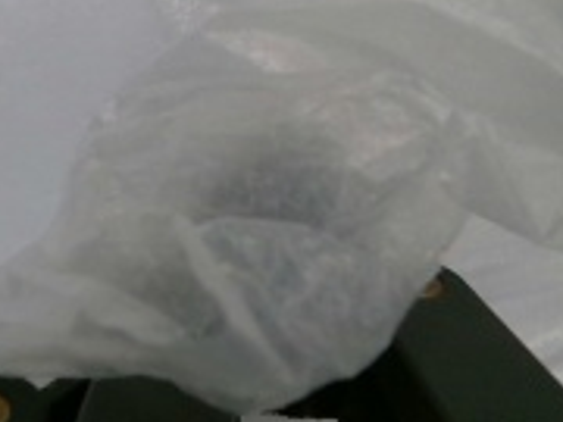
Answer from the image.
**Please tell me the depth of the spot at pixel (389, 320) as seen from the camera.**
Roughly 7.7cm from the viewpoint.

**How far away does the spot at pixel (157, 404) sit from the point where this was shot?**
It's 5.9cm away.

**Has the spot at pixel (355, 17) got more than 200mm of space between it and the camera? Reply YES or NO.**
NO

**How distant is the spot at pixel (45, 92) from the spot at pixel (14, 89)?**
It comes to 0.5cm.

